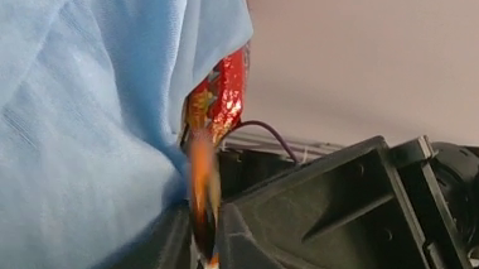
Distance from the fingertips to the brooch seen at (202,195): 0.5 cm.
